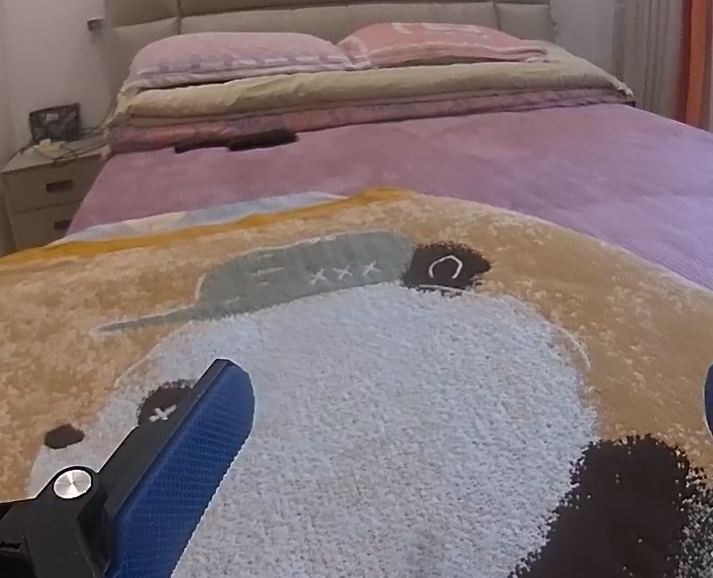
Q: Checking: how far is the spot at (496, 119) from my camera right now (mm)? No need to be exact.
A: The spot at (496, 119) has a depth from the camera of 1549 mm.
Q: Which one is closer to the lens, the spot at (64, 201) or the spot at (453, 285), in this image?
A: Of the spot at (64, 201) and the spot at (453, 285), the shallower in depth is the spot at (453, 285).
Q: Give the depth of the spot at (456, 504) relative to the camera. Report lengths in mm. No need to be exact.
A: In camera coordinates, the spot at (456, 504) has a depth of 198 mm.
Q: Compared to the spot at (331, 519), how much farther from the lens is the spot at (479, 128) (mm)? No need to be exact.
A: The distance from the camera to the spot at (479, 128) minus the distance to the spot at (331, 519) comes out to 1260 mm.
Q: At what distance from the camera does the spot at (541, 553) appear (mm)? No need to be exact.
A: The spot at (541, 553) has a depth from the camera of 173 mm.
Q: Taking depth into account, what's the distance between the spot at (64, 201) and the spot at (453, 285) (mm)? No need to be exact.
A: The 3D distance between the spot at (64, 201) and the spot at (453, 285) comes to 1941 mm.
